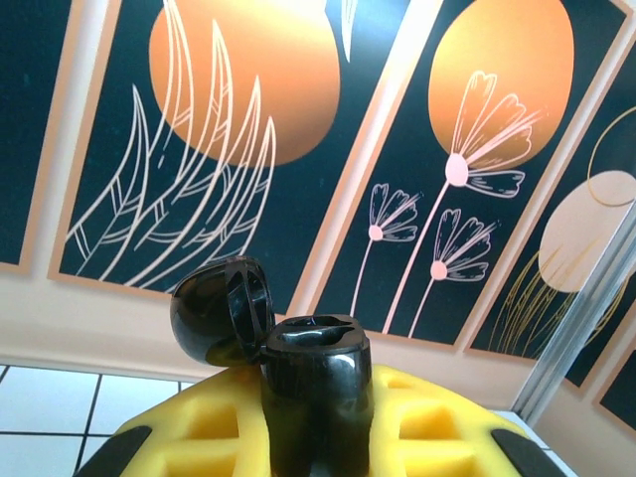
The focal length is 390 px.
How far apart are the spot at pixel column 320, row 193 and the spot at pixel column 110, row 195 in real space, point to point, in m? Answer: 0.266
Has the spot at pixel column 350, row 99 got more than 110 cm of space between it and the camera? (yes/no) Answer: no
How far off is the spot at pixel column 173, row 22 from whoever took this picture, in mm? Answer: 426
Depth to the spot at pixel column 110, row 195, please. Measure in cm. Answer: 46.9
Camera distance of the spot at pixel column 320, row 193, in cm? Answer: 55.1
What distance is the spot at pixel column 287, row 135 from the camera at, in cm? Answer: 50.9
